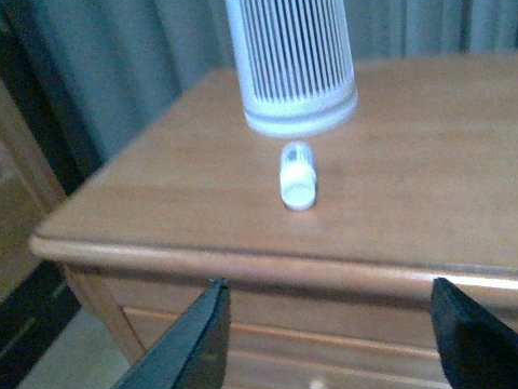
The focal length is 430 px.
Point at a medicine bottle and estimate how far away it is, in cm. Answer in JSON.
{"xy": [298, 175], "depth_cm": 32.0}
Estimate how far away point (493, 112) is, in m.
0.431
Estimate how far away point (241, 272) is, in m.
0.303
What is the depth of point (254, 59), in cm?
42.2
